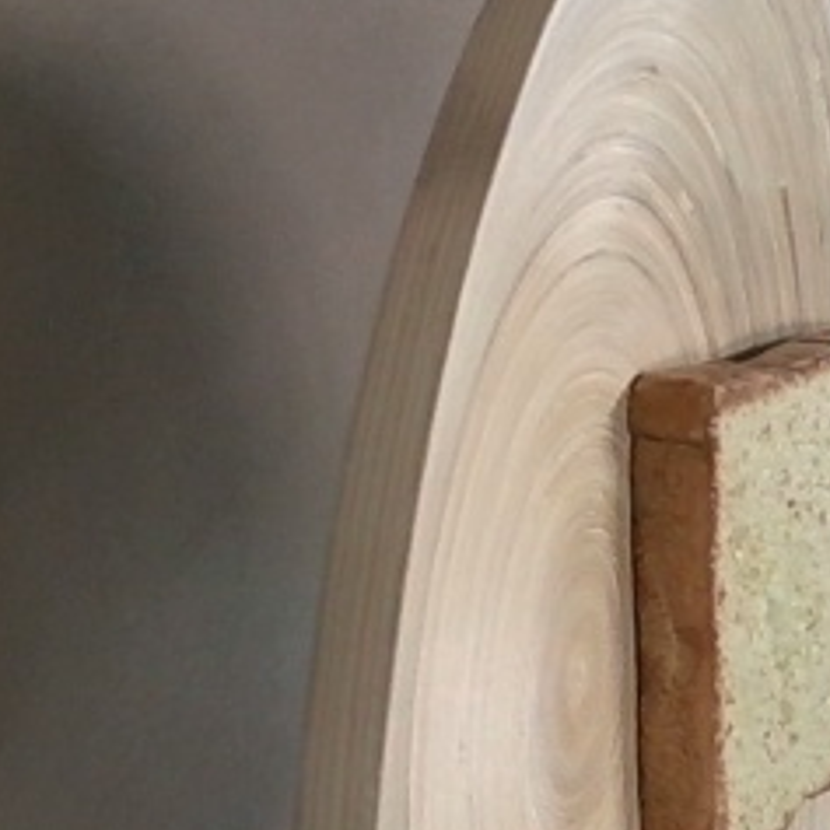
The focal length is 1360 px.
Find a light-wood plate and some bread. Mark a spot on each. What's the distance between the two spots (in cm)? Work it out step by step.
Light-wood plate: at (632, 201), depth: about 24.8 cm
Bread: at (796, 467), depth: about 29.2 cm
Difference in the image plane: about 6.4 cm
Depth difference = 29.2 - 24.8 = 4.4 cm
Distance = sqrt(difference in the image plane^2 + depth difference^2) = sqrt(6.4^2 + 4.4^2) = 7.8 cm
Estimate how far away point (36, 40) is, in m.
0.25
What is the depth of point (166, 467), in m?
0.31
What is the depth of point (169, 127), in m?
0.30
